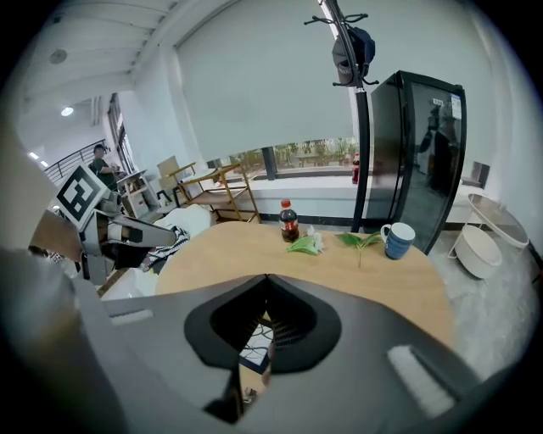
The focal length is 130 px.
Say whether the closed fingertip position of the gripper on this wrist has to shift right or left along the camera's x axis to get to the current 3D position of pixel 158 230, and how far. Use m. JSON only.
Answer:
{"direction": "left", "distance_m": 0.153}

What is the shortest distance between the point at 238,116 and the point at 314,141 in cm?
73.4

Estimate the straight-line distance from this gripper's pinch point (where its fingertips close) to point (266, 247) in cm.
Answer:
34.0

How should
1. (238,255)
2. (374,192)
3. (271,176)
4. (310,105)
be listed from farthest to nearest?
(271,176)
(310,105)
(374,192)
(238,255)

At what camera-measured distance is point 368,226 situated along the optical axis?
0.816 m

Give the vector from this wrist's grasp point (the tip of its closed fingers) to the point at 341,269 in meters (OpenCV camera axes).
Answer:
(0.200, 0.108, 0.197)

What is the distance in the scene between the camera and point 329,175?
1109mm

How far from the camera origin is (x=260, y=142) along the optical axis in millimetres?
1109

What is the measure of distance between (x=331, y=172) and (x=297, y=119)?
55.0cm

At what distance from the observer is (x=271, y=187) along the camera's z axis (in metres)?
1.149

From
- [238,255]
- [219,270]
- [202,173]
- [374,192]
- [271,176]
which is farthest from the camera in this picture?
[271,176]

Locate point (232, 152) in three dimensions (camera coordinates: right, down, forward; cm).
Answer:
(-39.5, -62.2, 127.1)

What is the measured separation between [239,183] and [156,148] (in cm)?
150.7

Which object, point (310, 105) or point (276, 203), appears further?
point (276, 203)

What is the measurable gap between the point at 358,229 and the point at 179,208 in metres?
1.447

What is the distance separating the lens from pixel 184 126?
3.838 feet

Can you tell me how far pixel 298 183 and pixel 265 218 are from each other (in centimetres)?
50.4

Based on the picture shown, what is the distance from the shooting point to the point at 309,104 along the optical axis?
0.791 m

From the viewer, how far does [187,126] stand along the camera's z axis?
120.4 centimetres

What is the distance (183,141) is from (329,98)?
1.513 meters

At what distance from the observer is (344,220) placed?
3.296 feet

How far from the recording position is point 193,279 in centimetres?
36.5

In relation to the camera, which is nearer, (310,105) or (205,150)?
(310,105)

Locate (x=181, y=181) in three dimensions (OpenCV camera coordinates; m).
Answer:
(-0.804, -0.260, 1.014)

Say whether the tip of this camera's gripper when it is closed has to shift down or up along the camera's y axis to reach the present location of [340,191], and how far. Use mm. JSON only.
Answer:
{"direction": "up", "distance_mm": 193}

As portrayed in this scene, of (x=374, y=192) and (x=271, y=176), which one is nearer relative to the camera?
(x=374, y=192)

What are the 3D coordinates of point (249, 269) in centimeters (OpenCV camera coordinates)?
(-6.2, 18.2, 37.0)
